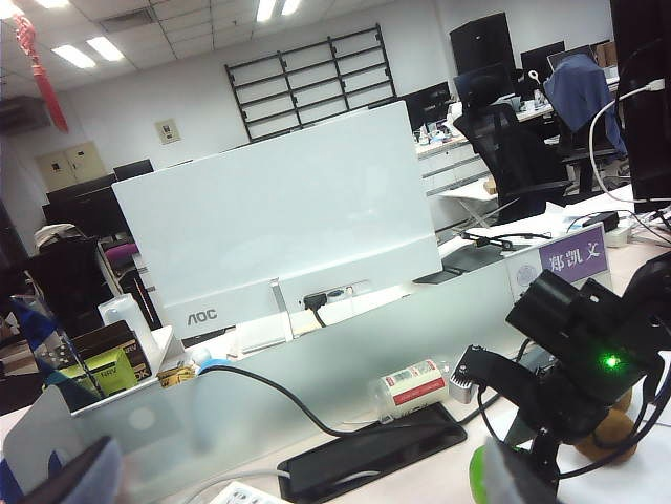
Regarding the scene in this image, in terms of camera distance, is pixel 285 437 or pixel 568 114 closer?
pixel 285 437

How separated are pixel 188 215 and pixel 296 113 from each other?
20.224ft

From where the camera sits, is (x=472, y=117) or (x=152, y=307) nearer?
(x=472, y=117)

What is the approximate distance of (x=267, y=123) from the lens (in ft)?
22.115

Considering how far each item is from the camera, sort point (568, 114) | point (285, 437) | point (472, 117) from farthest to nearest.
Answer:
point (568, 114)
point (472, 117)
point (285, 437)

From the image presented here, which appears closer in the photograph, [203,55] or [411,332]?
[411,332]

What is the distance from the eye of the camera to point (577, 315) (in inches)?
15.81

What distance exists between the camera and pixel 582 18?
247.01 inches

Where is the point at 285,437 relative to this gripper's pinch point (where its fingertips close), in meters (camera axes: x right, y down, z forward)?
(-0.084, 0.254, 0.662)

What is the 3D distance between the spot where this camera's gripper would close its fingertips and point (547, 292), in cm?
36.8

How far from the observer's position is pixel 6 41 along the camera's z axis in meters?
4.585

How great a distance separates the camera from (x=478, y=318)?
2.578 feet

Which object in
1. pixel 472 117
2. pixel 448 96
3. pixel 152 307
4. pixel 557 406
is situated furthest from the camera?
pixel 448 96

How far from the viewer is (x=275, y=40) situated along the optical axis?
21.237 ft

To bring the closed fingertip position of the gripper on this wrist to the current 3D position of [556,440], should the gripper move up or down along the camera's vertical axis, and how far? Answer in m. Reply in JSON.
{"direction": "down", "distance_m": 0.134}

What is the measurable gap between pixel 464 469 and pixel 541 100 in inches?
197.98

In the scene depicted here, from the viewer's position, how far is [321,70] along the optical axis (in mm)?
6631

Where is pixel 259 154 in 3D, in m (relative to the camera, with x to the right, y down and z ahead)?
(-0.149, -0.172, 0.833)

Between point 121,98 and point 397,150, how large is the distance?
6674mm

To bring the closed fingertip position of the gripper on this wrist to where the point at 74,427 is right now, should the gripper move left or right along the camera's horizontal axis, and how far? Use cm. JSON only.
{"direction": "left", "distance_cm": 36.4}

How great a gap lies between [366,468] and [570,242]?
19.04 inches

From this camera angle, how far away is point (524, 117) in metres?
4.407

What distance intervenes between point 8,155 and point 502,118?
637.3cm

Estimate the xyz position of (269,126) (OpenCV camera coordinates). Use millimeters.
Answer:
(-1057, -1795, 6755)

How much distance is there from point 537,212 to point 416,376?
1580 millimetres

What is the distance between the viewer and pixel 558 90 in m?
3.369

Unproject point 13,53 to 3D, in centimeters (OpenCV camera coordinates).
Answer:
(-342.8, -206.9, 490.6)
